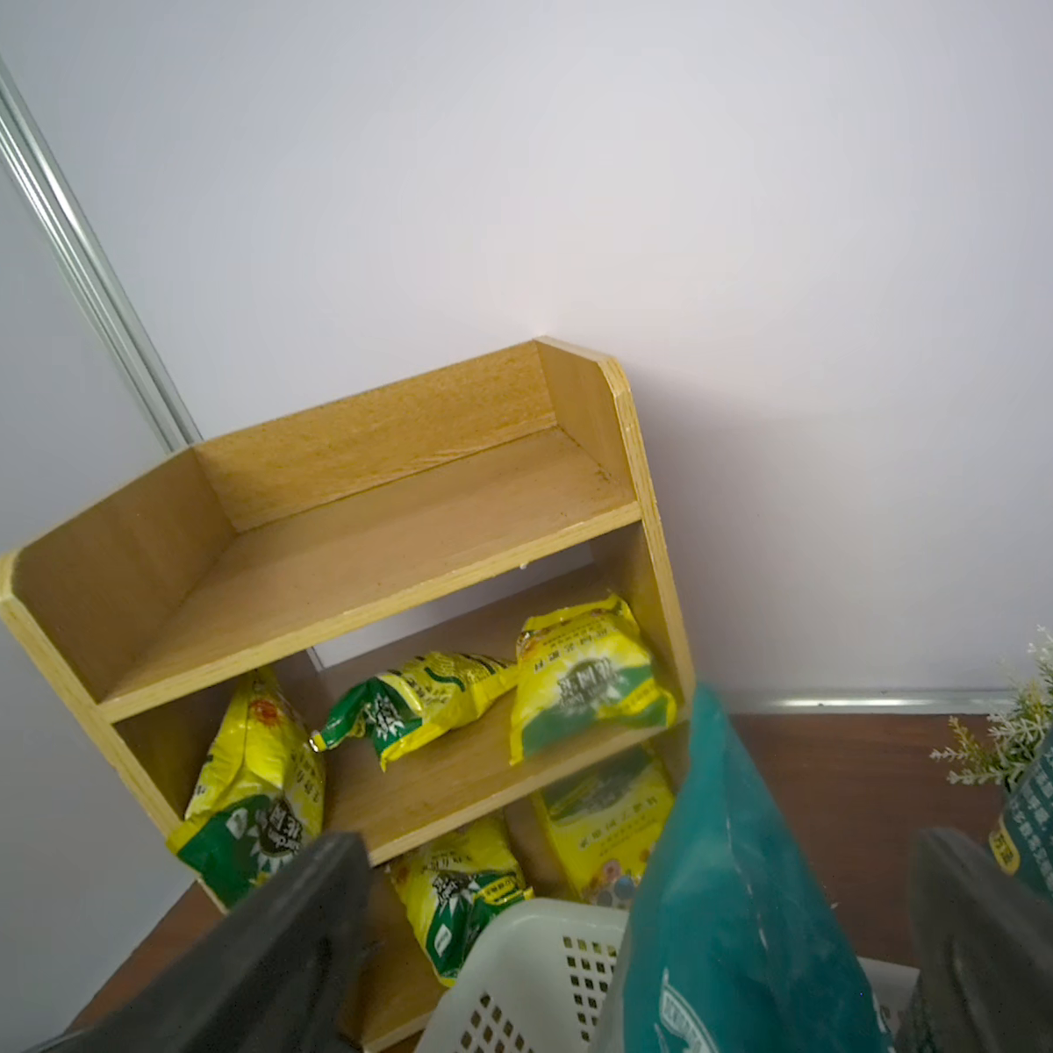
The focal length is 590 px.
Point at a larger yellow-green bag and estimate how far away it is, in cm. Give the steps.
Pixel: (582, 655)
Opposite edges: (516, 690), (651, 658)
Size in the image = sqrt((651 - 516)**2 + (690 - 658)**2) = 139 px
Physical size ~ 10.6 cm
Distance from the camera = focal length * physical size / size in the image = 590 * 10.6 / 139 = 45.0 cm
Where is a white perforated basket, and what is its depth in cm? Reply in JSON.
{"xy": [524, 1003], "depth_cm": 38.6}
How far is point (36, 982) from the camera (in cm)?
56.6
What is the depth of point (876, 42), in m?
0.414
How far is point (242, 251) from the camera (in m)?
0.615
